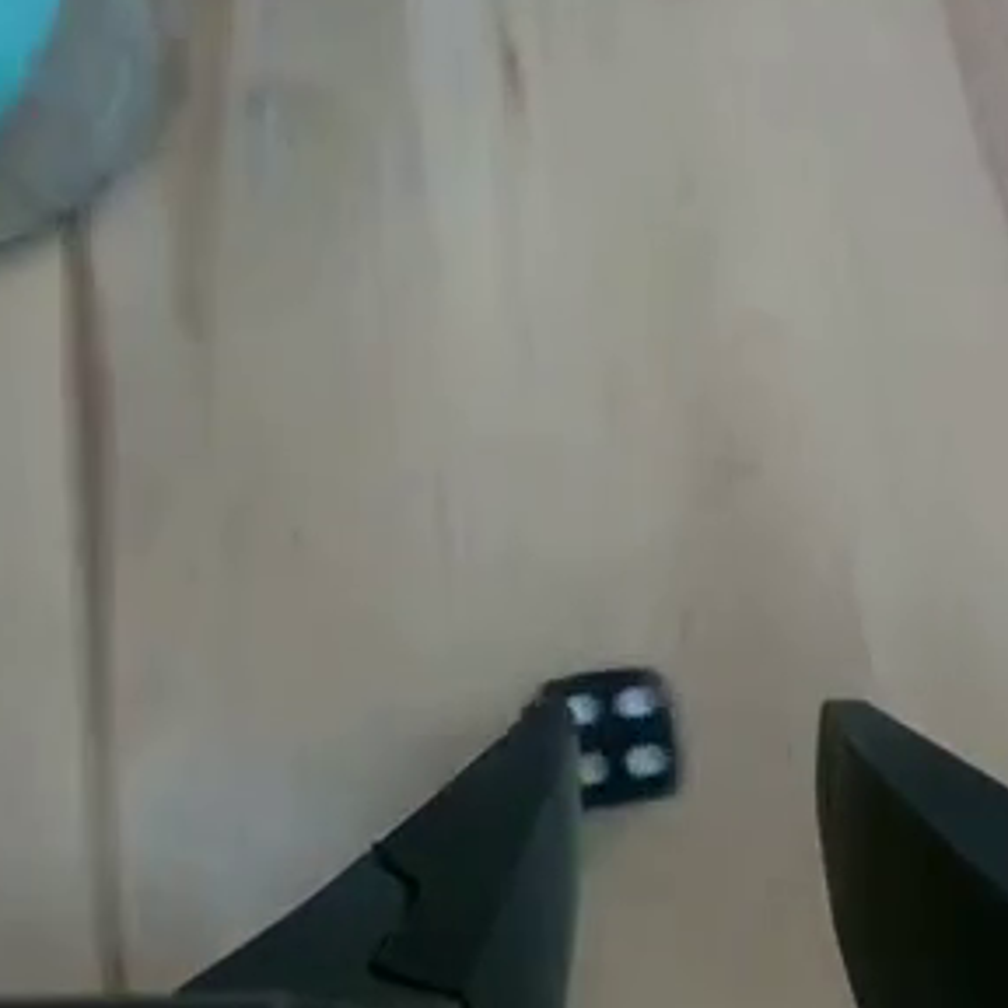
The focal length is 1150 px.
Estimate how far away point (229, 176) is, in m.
0.140
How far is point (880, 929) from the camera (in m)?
0.088
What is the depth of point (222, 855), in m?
0.119
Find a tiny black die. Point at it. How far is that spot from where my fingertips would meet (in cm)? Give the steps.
Where the fingertips would meet: pixel (719, 777), depth ≈ 10.9 cm
Tiny black die: pixel (621, 747), depth ≈ 11.4 cm
Forward = object depth − fingertip depth = 11.4 − 10.9 = 0.5 cm
Right of the fingertips ≈ -0.9 cm
Down from the fingertips ≈ -0.2 cm
Straight-line distance = √(forward² + right² + down²) = √(0.5² + (-0.9)² + (-0.2)²) = 1.0 cm
